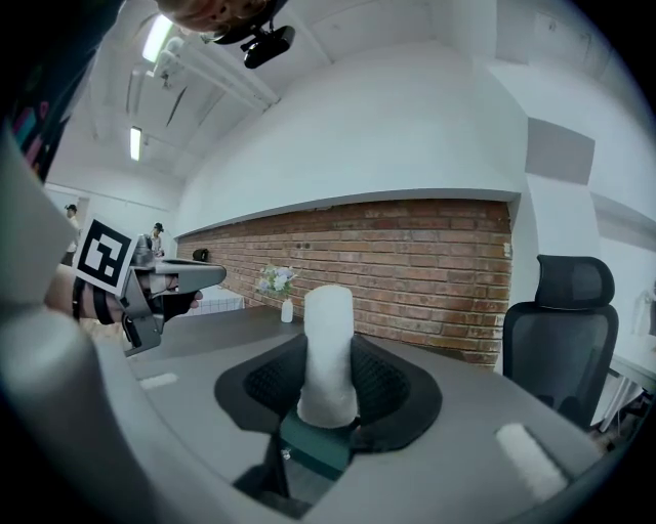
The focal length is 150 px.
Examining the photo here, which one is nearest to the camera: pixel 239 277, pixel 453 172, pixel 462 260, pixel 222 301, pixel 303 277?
pixel 453 172

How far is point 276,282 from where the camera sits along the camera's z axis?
717 millimetres

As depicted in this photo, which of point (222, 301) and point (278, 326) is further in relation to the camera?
point (222, 301)

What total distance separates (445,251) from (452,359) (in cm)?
44.4

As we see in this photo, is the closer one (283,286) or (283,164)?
(283,286)

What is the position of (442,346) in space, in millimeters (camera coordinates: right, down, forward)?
(487, 381, 530)

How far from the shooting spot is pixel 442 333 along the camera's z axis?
54.0 centimetres

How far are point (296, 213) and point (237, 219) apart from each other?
2.046ft

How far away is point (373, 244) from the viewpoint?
73.7cm

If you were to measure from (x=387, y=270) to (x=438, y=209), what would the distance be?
369 millimetres

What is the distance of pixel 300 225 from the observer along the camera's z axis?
3.178 feet

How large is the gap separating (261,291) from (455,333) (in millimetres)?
1201

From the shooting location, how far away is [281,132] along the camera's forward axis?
1006 millimetres

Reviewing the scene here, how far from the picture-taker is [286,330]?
676mm

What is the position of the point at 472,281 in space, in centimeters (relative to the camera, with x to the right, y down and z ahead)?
(59.2, 9.6, 50.7)

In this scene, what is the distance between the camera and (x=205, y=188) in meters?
1.795

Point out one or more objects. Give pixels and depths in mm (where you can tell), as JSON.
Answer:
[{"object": "green box", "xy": [315, 448]}, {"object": "cylinder", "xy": [330, 349], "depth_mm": 96}]

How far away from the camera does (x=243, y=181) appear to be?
46.32 inches
